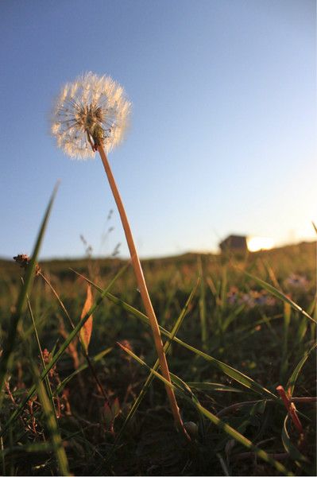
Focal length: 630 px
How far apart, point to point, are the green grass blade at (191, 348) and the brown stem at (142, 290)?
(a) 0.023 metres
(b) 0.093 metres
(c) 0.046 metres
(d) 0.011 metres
c
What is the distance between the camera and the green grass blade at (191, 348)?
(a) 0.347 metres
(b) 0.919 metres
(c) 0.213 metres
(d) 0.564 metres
a
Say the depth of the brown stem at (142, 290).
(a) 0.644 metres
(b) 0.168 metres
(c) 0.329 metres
c
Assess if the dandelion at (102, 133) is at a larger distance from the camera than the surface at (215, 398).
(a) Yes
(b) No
b
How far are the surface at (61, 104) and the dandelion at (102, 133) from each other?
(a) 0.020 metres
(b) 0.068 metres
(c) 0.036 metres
c
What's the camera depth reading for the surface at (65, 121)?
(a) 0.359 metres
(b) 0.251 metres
a
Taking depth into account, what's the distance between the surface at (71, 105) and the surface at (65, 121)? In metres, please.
0.010 metres
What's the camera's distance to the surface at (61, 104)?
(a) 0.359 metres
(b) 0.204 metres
a
